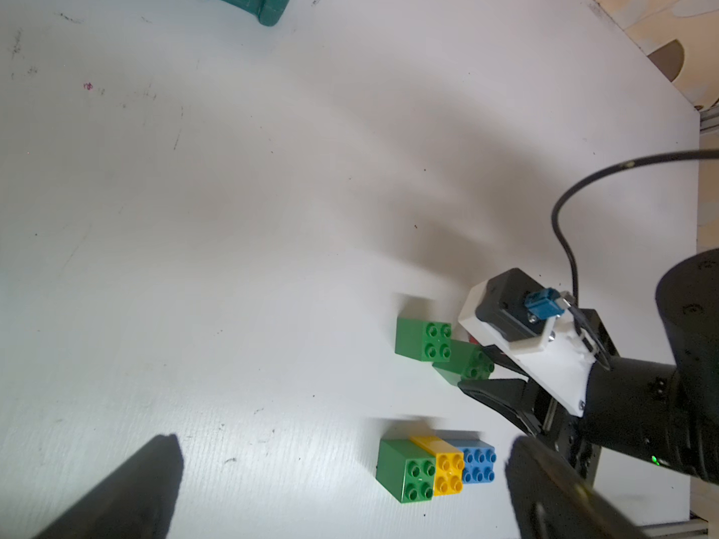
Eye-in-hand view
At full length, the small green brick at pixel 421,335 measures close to 46 millimetres.
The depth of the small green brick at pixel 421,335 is 285 millimetres.
